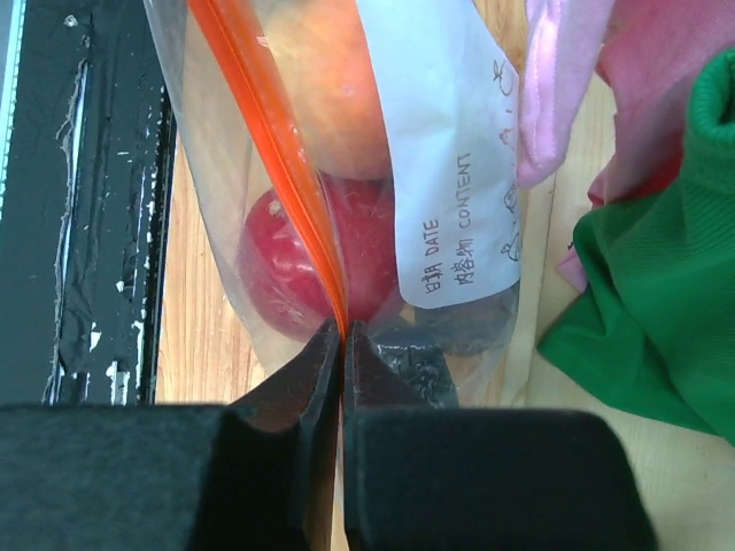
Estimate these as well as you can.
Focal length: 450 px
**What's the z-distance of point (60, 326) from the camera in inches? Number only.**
13.0

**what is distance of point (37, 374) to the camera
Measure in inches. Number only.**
12.9

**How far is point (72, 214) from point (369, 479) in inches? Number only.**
15.3

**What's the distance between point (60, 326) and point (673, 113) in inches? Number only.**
15.2

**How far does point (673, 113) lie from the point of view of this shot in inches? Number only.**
4.9

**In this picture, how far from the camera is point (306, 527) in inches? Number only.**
2.7

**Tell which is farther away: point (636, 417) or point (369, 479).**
point (636, 417)

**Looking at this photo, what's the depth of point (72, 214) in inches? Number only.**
13.5

